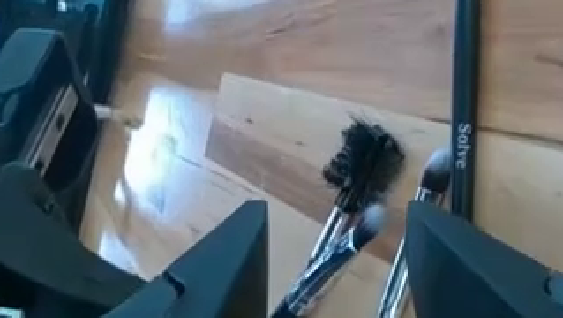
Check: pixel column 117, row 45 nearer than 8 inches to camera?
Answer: Nope
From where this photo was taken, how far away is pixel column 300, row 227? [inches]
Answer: 8.3
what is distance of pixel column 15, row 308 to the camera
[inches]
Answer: 6.2
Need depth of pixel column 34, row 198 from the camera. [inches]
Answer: 6.3
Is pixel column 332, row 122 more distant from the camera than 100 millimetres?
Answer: Yep
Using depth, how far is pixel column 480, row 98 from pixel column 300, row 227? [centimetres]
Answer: 8.7
